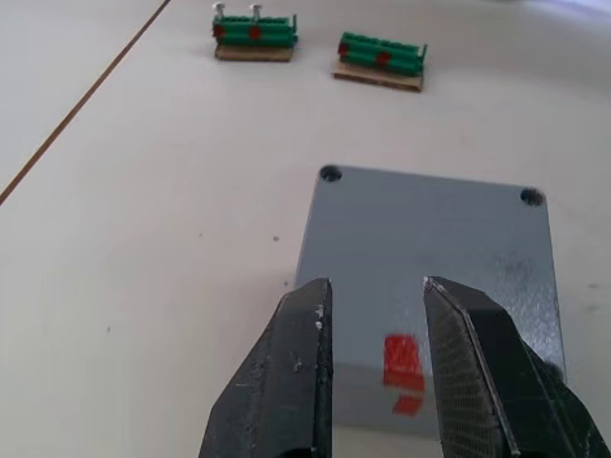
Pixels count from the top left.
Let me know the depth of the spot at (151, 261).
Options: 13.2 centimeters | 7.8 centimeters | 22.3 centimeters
22.3 centimeters

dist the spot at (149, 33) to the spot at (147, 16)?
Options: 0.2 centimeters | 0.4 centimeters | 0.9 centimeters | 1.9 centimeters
1.9 centimeters

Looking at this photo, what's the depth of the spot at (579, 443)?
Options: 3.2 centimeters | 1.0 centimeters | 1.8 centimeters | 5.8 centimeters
5.8 centimeters

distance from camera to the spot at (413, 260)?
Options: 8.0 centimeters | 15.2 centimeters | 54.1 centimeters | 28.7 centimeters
15.2 centimeters

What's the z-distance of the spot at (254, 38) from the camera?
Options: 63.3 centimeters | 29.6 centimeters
29.6 centimeters

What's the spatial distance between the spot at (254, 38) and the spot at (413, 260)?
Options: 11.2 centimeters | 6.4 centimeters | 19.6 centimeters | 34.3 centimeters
19.6 centimeters

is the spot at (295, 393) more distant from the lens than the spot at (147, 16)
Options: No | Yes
No

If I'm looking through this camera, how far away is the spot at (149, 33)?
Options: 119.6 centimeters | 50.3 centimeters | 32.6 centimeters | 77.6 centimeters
32.6 centimeters

